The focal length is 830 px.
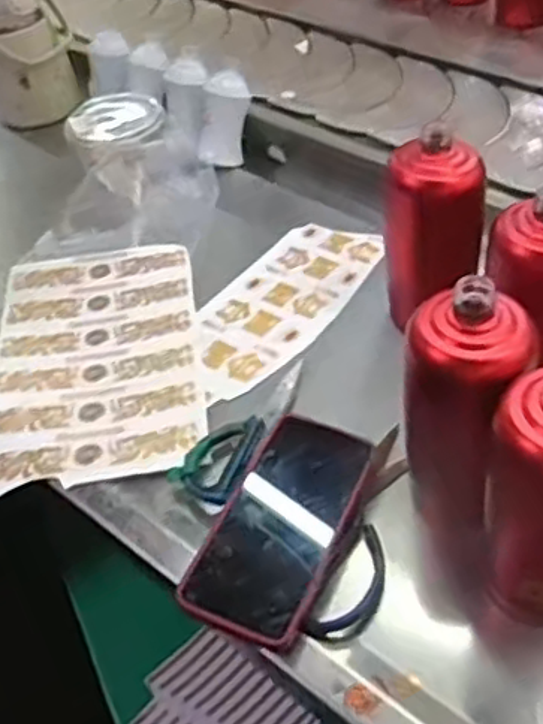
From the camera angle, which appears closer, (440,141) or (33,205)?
(440,141)

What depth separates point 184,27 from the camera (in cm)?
122.2

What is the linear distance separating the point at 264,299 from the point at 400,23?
566 millimetres

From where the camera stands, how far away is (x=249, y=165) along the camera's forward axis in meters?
1.026

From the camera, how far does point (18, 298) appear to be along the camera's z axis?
840mm

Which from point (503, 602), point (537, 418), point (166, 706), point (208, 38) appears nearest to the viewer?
point (537, 418)

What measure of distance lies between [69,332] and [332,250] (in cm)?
27.2

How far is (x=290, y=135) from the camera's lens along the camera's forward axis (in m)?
0.971

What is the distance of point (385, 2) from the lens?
3.923ft

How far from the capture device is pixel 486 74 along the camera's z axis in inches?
38.99

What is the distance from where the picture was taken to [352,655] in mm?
543

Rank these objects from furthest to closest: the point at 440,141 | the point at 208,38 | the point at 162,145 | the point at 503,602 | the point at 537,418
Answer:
1. the point at 208,38
2. the point at 162,145
3. the point at 440,141
4. the point at 503,602
5. the point at 537,418

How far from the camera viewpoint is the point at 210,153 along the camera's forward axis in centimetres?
99.8

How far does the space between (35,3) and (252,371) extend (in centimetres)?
61.3

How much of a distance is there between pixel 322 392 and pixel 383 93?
0.474 metres

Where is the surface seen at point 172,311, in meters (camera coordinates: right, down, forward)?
(-0.093, -0.049, 0.806)

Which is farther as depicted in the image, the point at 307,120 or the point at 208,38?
the point at 208,38

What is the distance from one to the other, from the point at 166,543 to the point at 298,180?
533 mm

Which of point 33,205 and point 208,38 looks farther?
point 208,38

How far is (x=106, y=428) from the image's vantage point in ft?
2.305

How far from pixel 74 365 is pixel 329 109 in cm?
46.7

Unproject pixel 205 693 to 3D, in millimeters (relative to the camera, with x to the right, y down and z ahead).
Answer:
(-58, 303, 804)

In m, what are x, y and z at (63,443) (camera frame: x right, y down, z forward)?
(-0.165, 0.063, 0.692)
